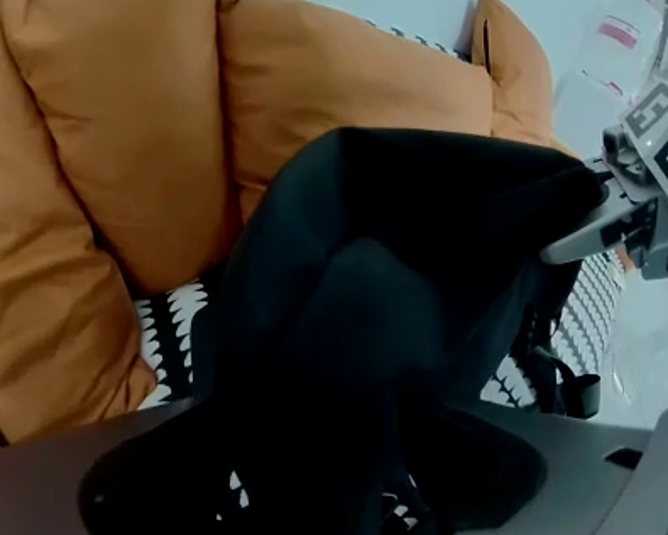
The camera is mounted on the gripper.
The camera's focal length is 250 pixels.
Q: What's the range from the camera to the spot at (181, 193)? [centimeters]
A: 21
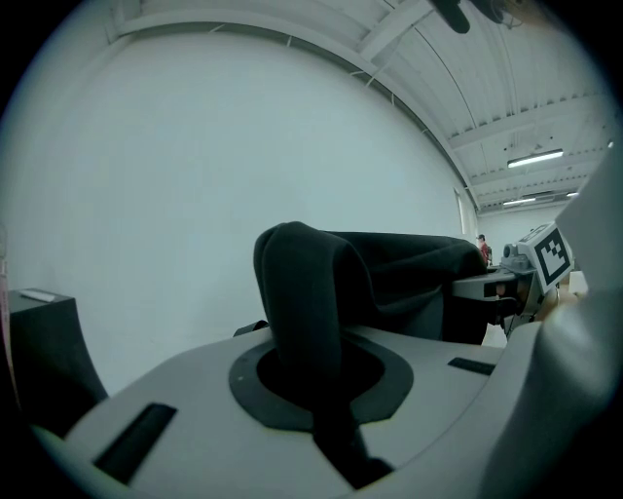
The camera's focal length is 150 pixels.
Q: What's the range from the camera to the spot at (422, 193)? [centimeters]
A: 94
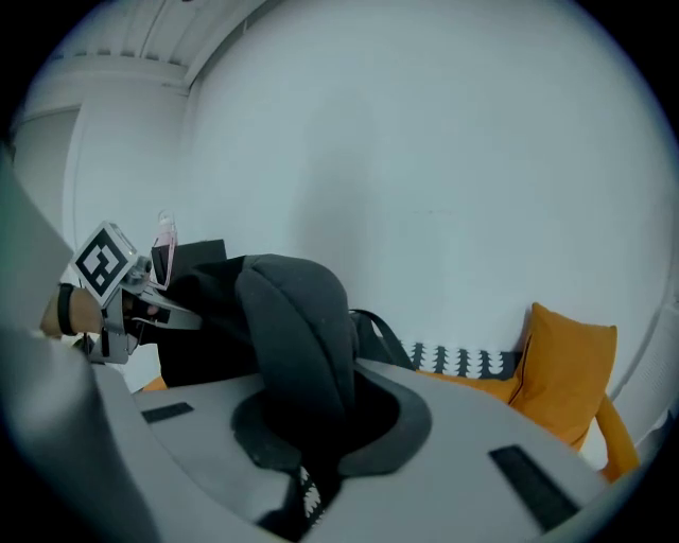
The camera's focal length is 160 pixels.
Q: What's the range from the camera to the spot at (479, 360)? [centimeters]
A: 29
